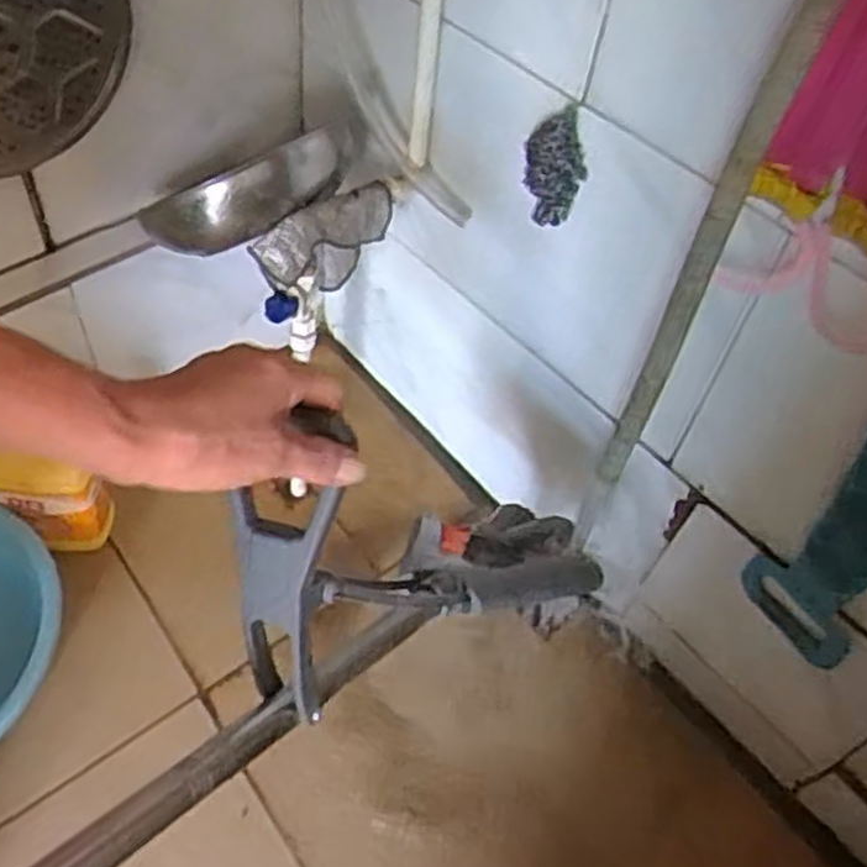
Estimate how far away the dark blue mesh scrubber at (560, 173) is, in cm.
78.1
